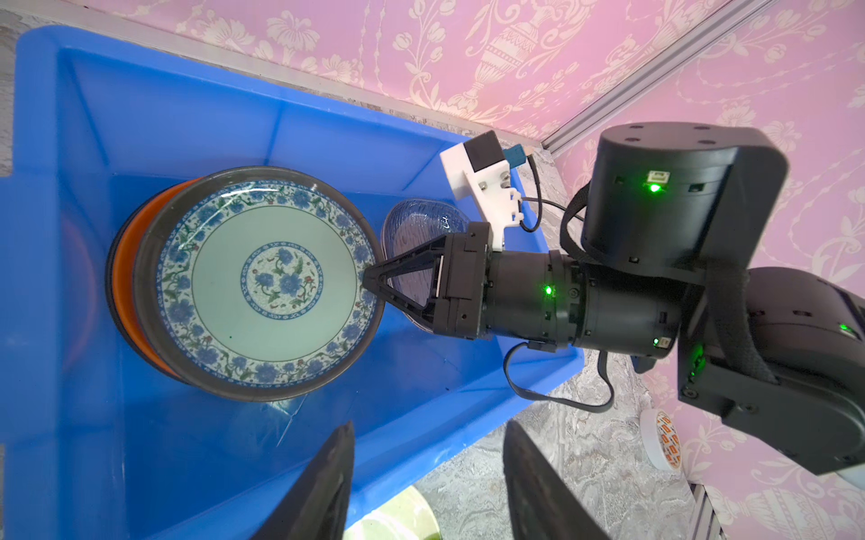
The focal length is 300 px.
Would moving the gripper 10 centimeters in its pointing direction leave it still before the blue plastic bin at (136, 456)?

No

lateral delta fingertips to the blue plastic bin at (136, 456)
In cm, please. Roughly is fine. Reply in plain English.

The lateral offset of the blue plastic bin at (136, 456) from the gripper fingertips is 16 centimeters left.

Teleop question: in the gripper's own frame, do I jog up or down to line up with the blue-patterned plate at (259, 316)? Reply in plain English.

For pointing at the blue-patterned plate at (259, 316), the required vertical shift in the gripper's own frame is down.

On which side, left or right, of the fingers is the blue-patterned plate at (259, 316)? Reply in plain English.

From the hand's current position, the blue-patterned plate at (259, 316) is to the left.

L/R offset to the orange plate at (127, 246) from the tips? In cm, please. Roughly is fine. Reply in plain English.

Measured sideways from the fingers, the position of the orange plate at (127, 246) is 17 centimeters left.

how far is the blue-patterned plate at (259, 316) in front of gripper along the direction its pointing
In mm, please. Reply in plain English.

Moving straight along its axis, the tool tip reaches the level of the blue-patterned plate at (259, 316) after 110 millimeters.

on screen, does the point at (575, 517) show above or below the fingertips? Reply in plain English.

In the picture, the point at (575, 517) is below the fingertips.

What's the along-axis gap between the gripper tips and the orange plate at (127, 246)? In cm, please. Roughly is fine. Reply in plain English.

Along where the gripper points, the separation between its tips and the orange plate at (127, 246) is 10 centimeters.

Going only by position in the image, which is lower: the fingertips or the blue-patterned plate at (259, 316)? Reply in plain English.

The fingertips are lower in the image.

